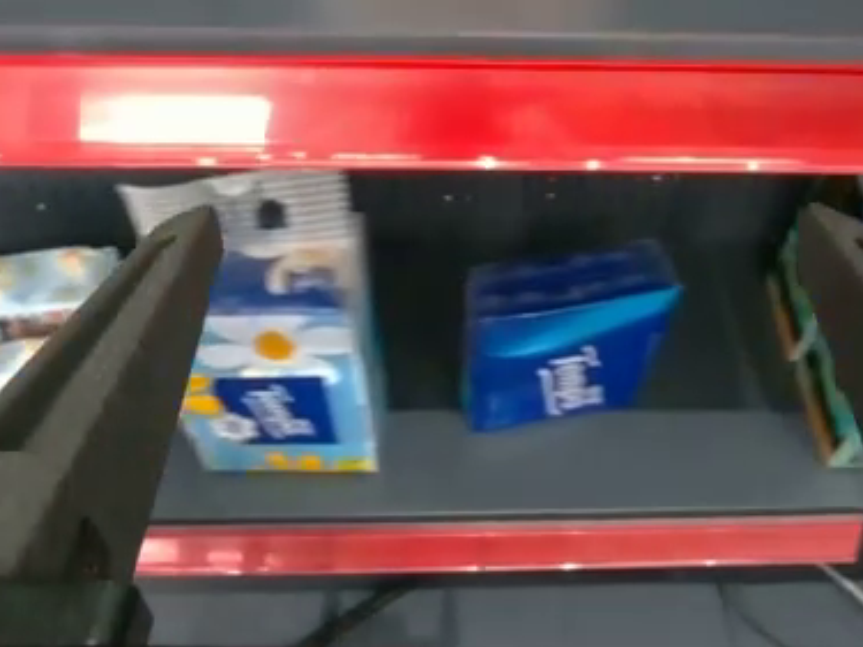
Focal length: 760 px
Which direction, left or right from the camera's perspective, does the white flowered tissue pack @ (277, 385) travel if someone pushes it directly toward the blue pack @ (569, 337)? right
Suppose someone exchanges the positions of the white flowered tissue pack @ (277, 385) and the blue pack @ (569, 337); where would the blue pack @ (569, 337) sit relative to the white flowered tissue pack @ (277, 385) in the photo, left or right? left
